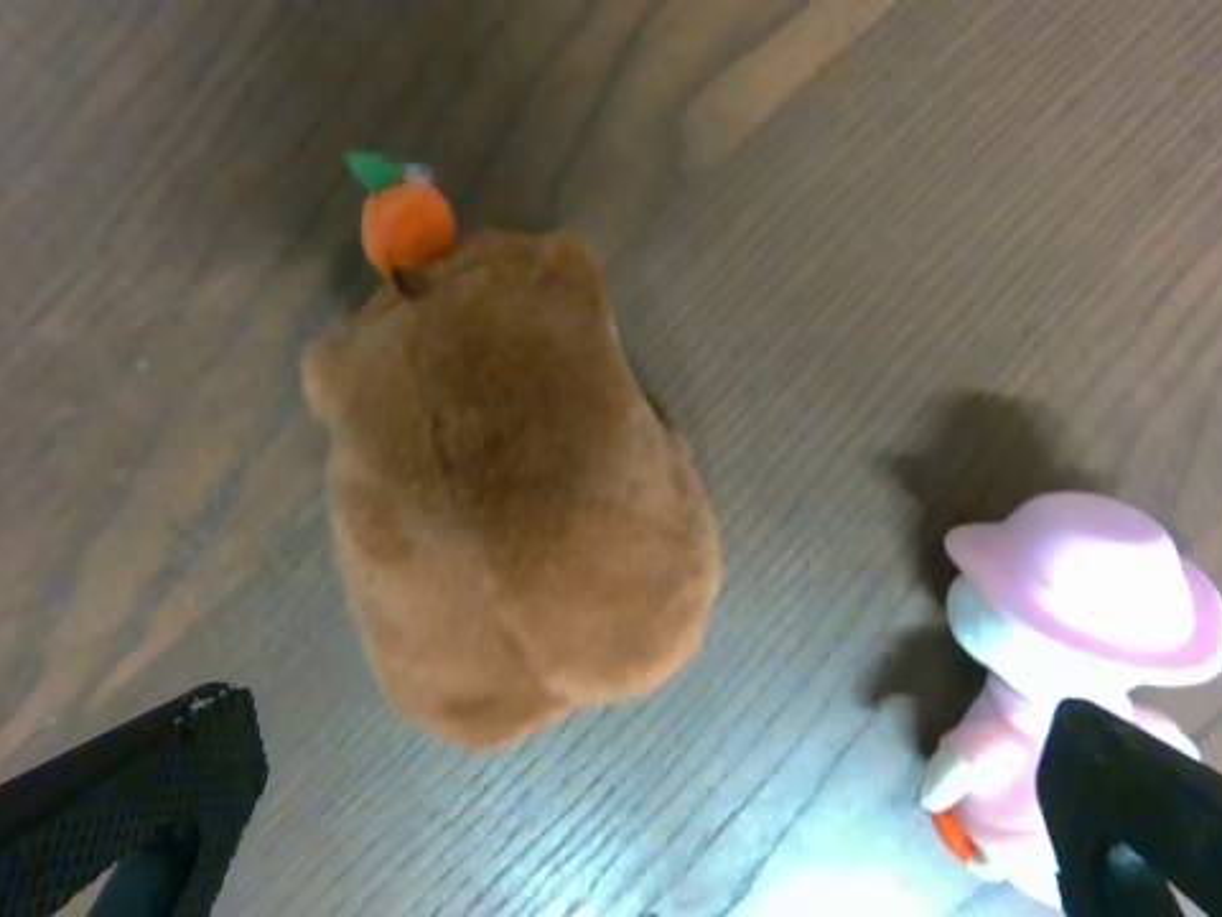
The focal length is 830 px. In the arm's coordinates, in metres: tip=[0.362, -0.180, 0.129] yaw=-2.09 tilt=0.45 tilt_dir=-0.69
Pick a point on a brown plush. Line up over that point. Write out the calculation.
Brown plush: pixel (525, 531)
Where the gripper would land: (614, 646)
Error right in the image ≈ -0.016 m
Error up in the image ≈ 0.022 m
Image right, in the arm's axes = (cos(yaw), sin(yaw)) = (cos(-2.09), sin(-2.09)) = (-0.496, -0.868)
Image up, in the arm's axes = (-sin(yaw), cos(yaw)) = (0.868, -0.496)
Move = error right × image right + error up × image up = -0.016 × (-0.496, -0.868) + 0.022 × (0.868, -0.496) = (0.027, 0.003) m
Goal = tip + move = (0.362, -0.180) + (0.027, 0.003) = (0.389, -0.177) m
Length of the move = √(0.027² + 0.003²) = 0.027 m
Lined up already (within 0.02 m)? 0.027 ≥ 0.02, so no
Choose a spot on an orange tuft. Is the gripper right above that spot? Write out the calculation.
Orange tuft: pixel (406, 227)
Where the gripper would land: (614, 646)
Error right in the image ≈ -0.044 m
Error up in the image ≈ 0.085 m
Image right, in the arm's axes = (cos(yaw), sin(yaw)) = (cos(-2.09), sin(-2.09)) = (-0.496, -0.868)
Image up, in the arm's axes = (-sin(yaw), cos(yaw)) = (0.868, -0.496)
Move = error right × image right + error up × image up = -0.044 × (-0.496, -0.868) + 0.085 × (0.868, -0.496) = (0.096, -0.004) m
Goal = tip + move = (0.362, -0.180) + (0.096, -0.004) = (0.458, -0.184) m
Length of the move = √(0.096² + (-0.004)²) = 0.096 m
Lined up (within 0.02 m)? 0.096 ≥ 0.02, so no
